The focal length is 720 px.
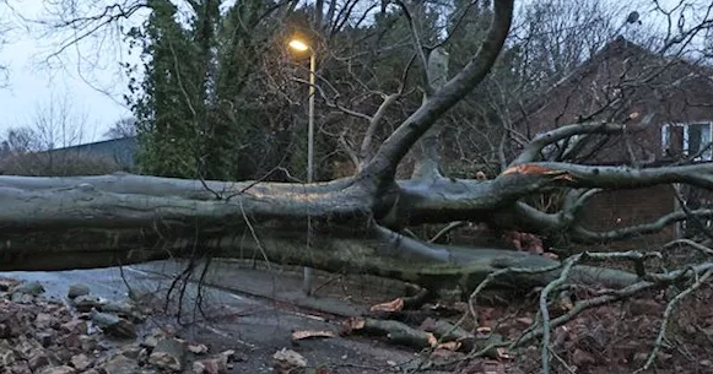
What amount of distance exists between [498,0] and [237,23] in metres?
10.3

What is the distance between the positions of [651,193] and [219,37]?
394 inches

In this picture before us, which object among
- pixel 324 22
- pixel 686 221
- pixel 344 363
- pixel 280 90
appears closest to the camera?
pixel 344 363

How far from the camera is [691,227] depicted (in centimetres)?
1141

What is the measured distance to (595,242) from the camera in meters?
10.1

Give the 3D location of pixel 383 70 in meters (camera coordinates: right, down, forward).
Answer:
(0.58, -2.62, 15.93)

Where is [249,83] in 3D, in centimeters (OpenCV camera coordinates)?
(-244, -235, 1603)

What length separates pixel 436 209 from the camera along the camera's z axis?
26.5ft

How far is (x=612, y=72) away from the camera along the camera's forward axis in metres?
14.9

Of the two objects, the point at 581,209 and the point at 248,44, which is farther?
the point at 248,44

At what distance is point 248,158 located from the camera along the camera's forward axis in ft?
55.0

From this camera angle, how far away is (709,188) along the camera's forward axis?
864cm

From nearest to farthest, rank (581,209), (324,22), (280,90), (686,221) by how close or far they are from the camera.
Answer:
(581,209), (686,221), (280,90), (324,22)

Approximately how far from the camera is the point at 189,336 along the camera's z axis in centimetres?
789

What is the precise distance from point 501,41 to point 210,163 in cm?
1058

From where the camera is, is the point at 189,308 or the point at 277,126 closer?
the point at 189,308

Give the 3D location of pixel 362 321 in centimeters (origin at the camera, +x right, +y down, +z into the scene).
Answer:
(5, 156, 849)

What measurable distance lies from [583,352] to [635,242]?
6727 mm

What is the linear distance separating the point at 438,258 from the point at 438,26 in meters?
10.4

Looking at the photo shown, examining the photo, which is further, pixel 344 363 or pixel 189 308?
pixel 189 308

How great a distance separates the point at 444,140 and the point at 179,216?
8.73 meters

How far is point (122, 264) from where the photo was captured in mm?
6765

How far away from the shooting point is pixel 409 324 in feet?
28.5
